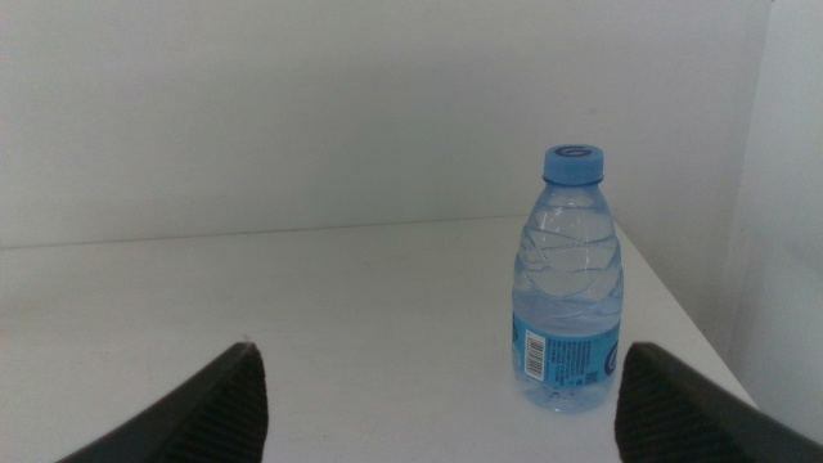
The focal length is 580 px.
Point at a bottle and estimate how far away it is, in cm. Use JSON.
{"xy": [567, 291], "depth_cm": 33.7}
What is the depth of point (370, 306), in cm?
48.8
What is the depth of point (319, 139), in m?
0.62
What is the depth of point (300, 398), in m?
0.39
